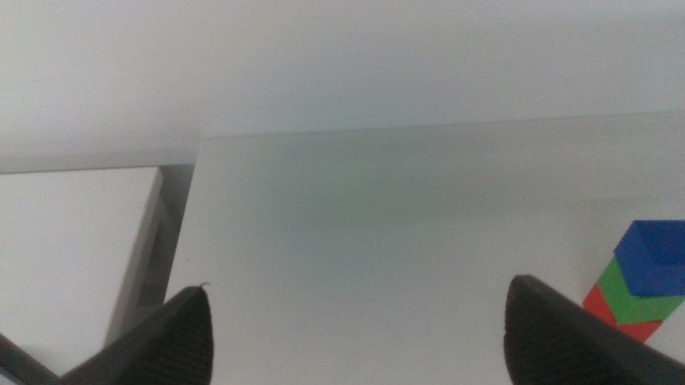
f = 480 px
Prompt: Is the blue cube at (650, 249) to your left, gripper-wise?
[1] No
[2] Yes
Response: [1]

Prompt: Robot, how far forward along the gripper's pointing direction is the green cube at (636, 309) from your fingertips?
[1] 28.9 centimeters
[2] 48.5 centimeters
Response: [1]

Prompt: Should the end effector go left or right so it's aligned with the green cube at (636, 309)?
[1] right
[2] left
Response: [1]

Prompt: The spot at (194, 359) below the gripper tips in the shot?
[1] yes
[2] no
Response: [1]

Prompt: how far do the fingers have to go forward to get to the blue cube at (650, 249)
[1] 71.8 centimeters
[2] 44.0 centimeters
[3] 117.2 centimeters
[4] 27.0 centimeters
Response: [4]

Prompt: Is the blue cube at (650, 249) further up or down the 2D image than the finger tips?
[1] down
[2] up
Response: [2]

